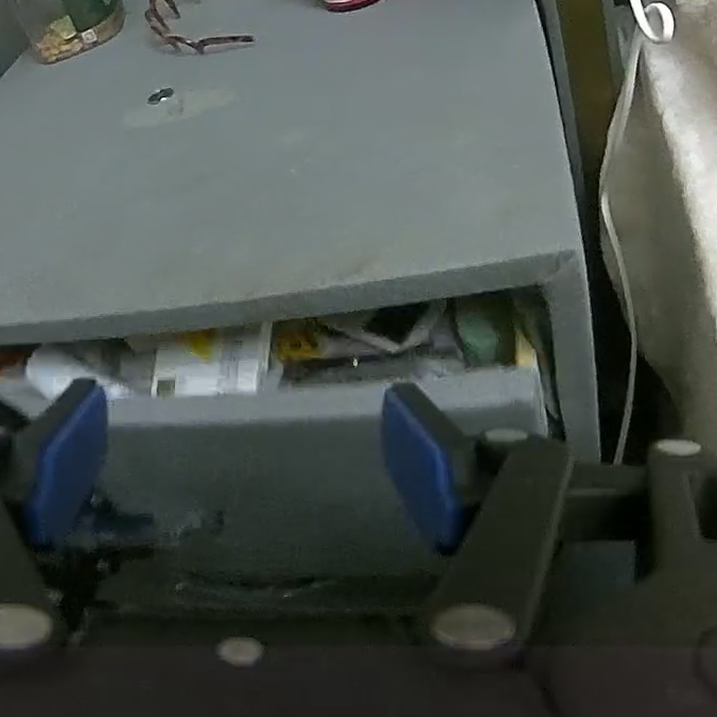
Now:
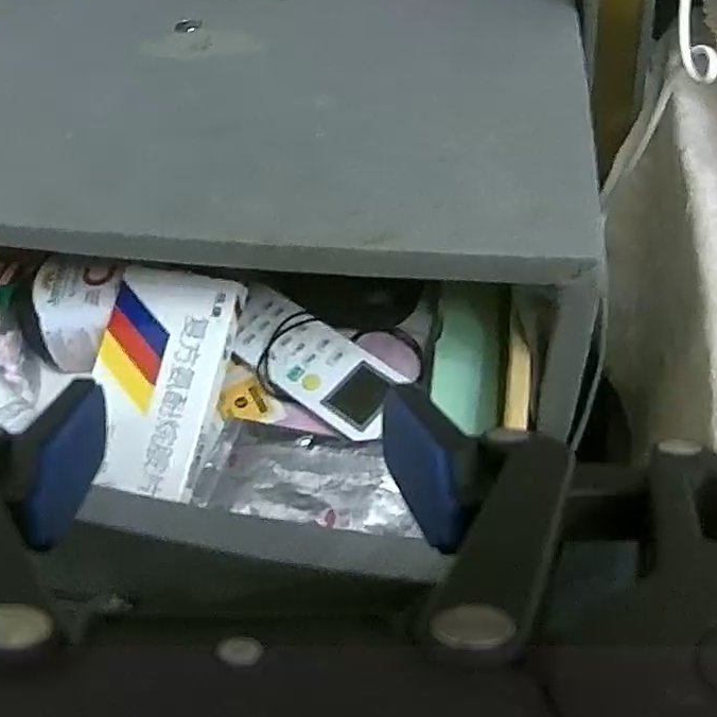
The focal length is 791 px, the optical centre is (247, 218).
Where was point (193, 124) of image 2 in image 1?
[173, 192]
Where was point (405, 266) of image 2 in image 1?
[385, 294]
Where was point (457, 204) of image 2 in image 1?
[431, 221]
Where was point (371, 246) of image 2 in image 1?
[350, 281]
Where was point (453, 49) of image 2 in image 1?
[415, 63]
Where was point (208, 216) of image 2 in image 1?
[193, 281]
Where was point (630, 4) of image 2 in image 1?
out of view
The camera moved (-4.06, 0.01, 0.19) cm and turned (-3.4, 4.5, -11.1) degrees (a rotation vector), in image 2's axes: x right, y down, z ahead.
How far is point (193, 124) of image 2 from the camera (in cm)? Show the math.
Match in image 1: (173, 192)
Lens distortion: small
Corrected for the turn = (173, 192) rotated by (3.4, -4.5, 11.1) degrees = (121, 125)
Parallax in x = 121 − 193 = -72 px
Pixels from centre = 121 − 247 = -126 px
Depth = (focal length × move right − pixels from centre × move ahead) ÷ parallax = (791 × (-4.06) − (-126) × 0.19) ÷ (-72) = (-3211.46 − (-23.94)) ÷ (-72) = -3187.52 ÷ (-72) = 44.3 cm
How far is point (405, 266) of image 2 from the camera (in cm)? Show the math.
Match in image 1: (385, 294)
Lens distortion: small
Corrected for the turn = (385, 294) rotated by (3.4, -4.5, 11.1) degrees = (309, 265)
Parallax in x = 309 − 405 = -96 px
Pixels from centre = 309 − 247 = 62 px
Depth = (focal length × move right − pixels from centre × move ahead) ÷ parallax = (791 × (-4.06) − 62 × 0.19) ÷ (-96) = (-3211.46 − 11.78) ÷ (-96) = -3223.24 ÷ (-96) = 33.6 cm
